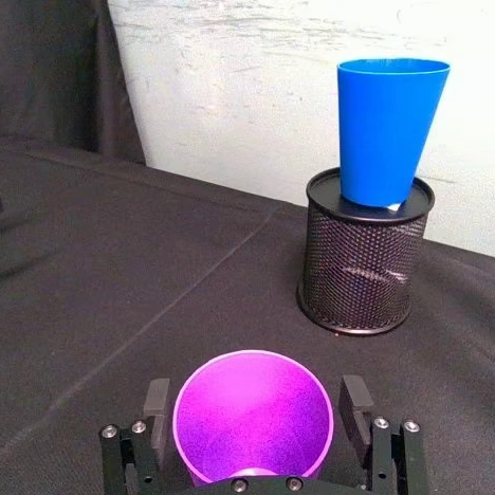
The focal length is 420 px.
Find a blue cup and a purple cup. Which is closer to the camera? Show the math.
Blue cup: pixel (387, 129), depth ~ 23.4 cm
Purple cup: pixel (255, 416), depth ~ 17.6 cm
Comparison: 17.6 < 23.4
Answer: purple cup
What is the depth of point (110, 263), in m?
0.40
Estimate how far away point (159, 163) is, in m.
1.01
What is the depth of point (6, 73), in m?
0.72
